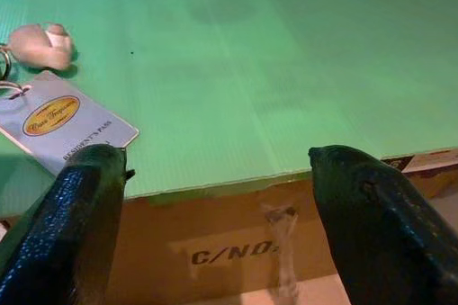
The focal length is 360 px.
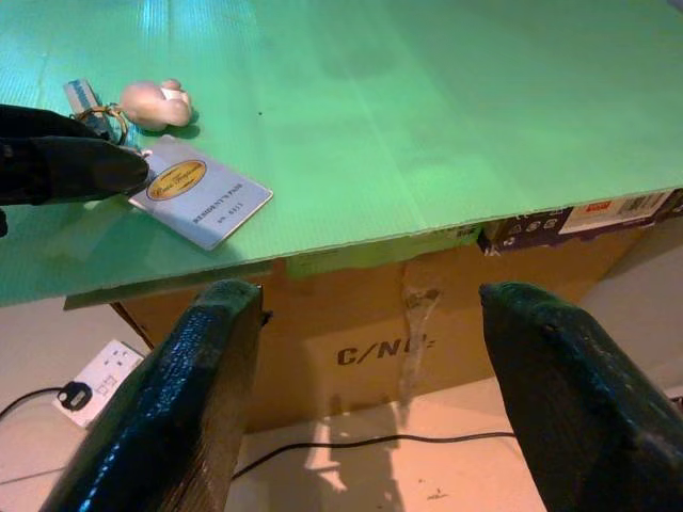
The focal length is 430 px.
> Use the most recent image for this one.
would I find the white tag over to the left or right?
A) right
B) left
B
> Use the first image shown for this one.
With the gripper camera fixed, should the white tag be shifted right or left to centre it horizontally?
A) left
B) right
B
